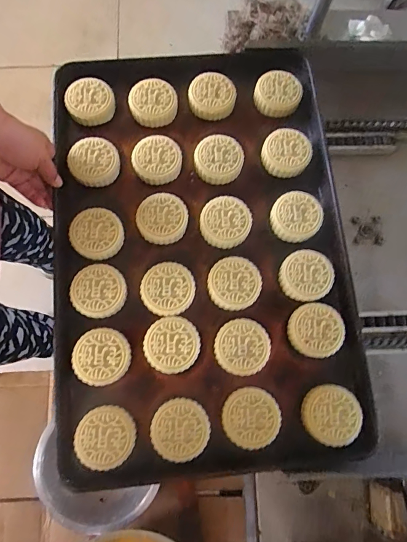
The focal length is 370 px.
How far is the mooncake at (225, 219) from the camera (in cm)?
53.0
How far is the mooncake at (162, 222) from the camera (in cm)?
52.9
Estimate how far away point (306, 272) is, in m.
0.508
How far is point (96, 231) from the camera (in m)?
0.509
